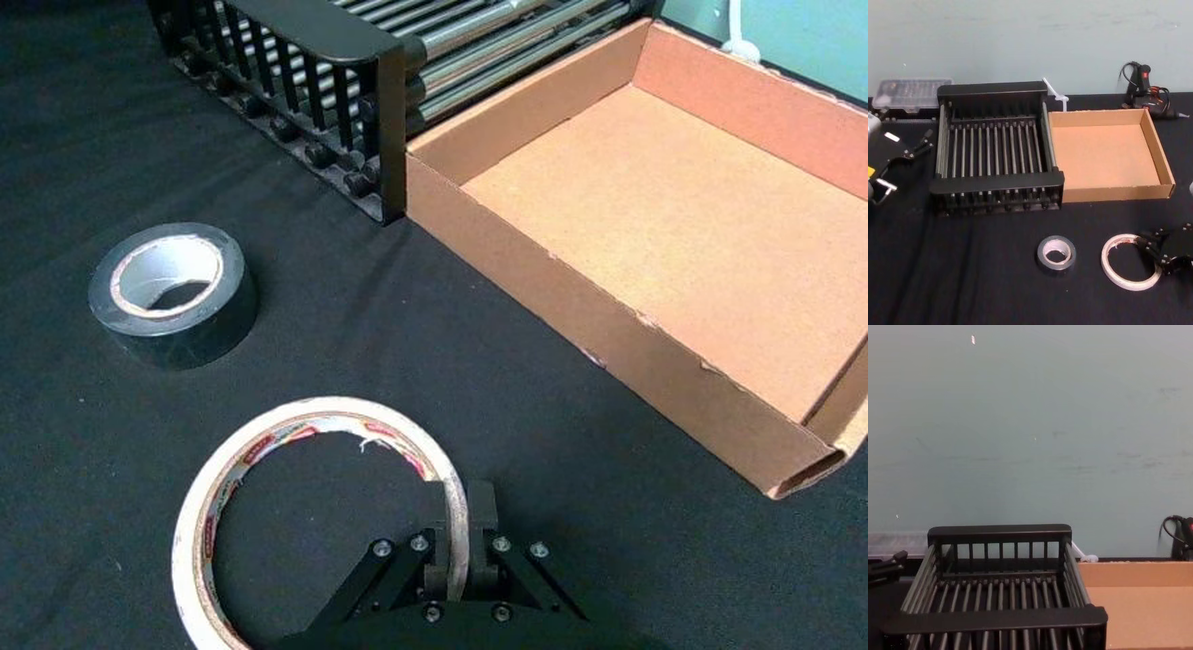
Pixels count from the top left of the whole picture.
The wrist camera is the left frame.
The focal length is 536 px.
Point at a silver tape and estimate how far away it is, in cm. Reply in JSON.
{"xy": [178, 332], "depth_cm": 19.5}
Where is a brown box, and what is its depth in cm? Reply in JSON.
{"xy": [678, 230], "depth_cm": 26.6}
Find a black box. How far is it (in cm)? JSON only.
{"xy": [327, 40], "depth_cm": 19.5}
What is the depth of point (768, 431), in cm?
17.0
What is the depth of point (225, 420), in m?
0.199
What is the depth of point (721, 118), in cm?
31.8
